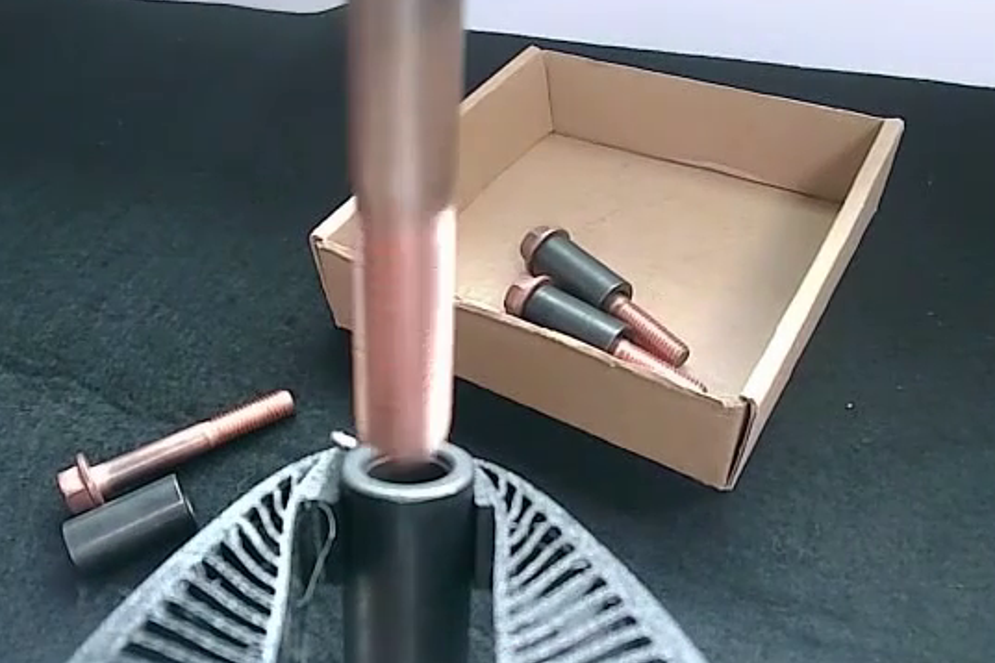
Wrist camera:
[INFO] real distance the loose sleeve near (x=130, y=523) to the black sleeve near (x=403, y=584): 16.6 centimetres
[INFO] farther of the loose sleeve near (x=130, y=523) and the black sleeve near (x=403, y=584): the loose sleeve
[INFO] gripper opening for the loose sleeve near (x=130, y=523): 1.9 centimetres
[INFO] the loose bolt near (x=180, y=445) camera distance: 28.1 centimetres
